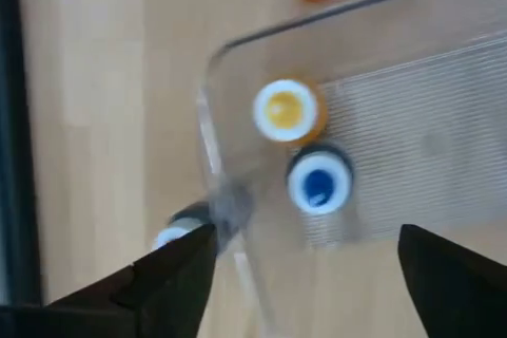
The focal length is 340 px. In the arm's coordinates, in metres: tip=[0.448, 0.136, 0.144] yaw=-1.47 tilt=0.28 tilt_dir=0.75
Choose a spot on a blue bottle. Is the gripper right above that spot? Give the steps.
Blue bottle: at (318, 184)
Where the gripper would land: (320, 208)
Offset right in the image ≈ -0.001 m
Offset up in the image ≈ 0.011 m
Image right, in the arm's axes = (cos(yaw), sin(yaw)) = (cos(-1.47), sin(-1.47)) = (0.101, -0.995)
Image up, in the arm's axes = (-sin(yaw), cos(yaw)) = (0.995, 0.101)
Move = offset right · image right + offset up · image up = -0.001 · (0.101, -0.995) + 0.011 · (0.995, 0.101) = (0.011, 0.002) m
Goal = tip + move = (0.448, 0.136) + (0.011, 0.002) = (0.459, 0.138) m
Length of the move = √(0.011² + 0.002²) = 0.011 m
Lined up (within 0.02 m)? 0.011 < 0.02, so yes
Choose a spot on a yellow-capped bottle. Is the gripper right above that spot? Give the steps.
Yellow-capped bottle: at (286, 110)
Where the gripper would land: (320, 208)
Offset right in the image ≈ -0.015 m
Offset up in the image ≈ 0.044 m
Image right, in the arm's axes = (cos(yaw), sin(yaw)) = (cos(-1.47), sin(-1.47)) = (0.101, -0.995)
Image up, in the arm's axes = (-sin(yaw), cos(yaw)) = (0.995, 0.101)
Move = offset right · image right + offset up · image up = -0.015 · (0.101, -0.995) + 0.044 · (0.995, 0.101) = (0.042, 0.019) m
Goal = tip + move = (0.448, 0.136) + (0.042, 0.019) = (0.490, 0.155) m
Length of the move = √(0.042² + 0.019²) = 0.046 m
Lined up (within 0.02 m)? 0.046 ≥ 0.02, so no
